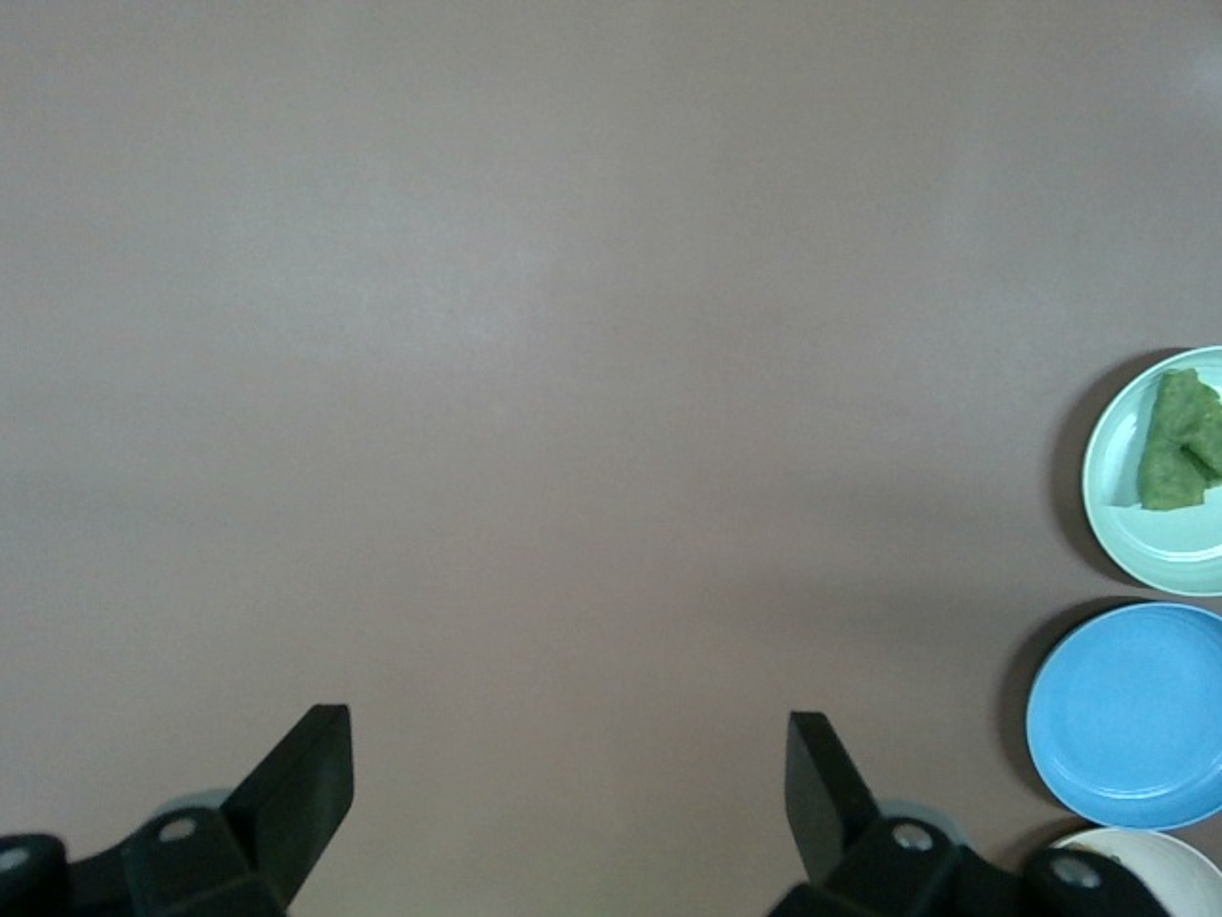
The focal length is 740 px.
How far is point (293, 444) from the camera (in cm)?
62.5
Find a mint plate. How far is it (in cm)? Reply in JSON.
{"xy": [1146, 543], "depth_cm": 59.7}
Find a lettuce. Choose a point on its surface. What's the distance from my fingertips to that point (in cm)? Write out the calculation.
Where the fingertips would meet: at (570, 746), depth ≈ 16.4 cm
Lettuce: at (1173, 438), depth ≈ 57.5 cm
Ahead = object depth − fingertip depth = 57.5 − 16.4 = 41.1 cm
Right of the fingertips ≈ 44.7 cm
Down from the fingertips ≈ -8.4 cm
Straight-line distance = √(ahead² + right² + down²) = √(41.1² + 44.7² + (-8.4)²) = 61.3 cm
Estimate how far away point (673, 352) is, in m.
0.602
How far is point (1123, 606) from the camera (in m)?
0.598
